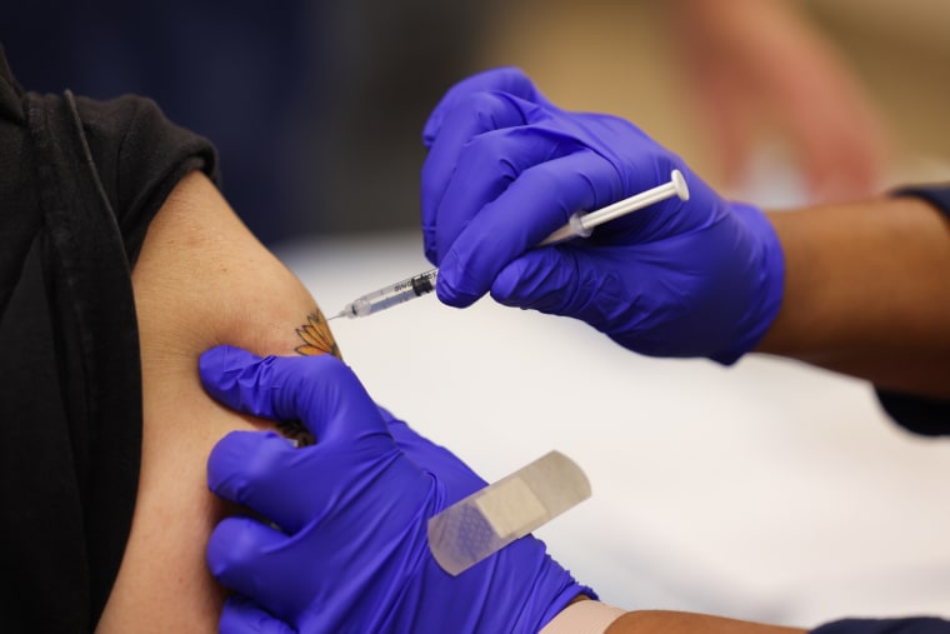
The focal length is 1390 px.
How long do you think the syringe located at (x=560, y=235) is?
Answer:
~15.2 cm
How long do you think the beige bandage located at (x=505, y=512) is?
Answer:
~6.4 cm
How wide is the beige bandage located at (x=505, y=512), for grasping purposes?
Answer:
~2.2 cm
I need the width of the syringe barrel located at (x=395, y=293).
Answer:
~0.8 cm
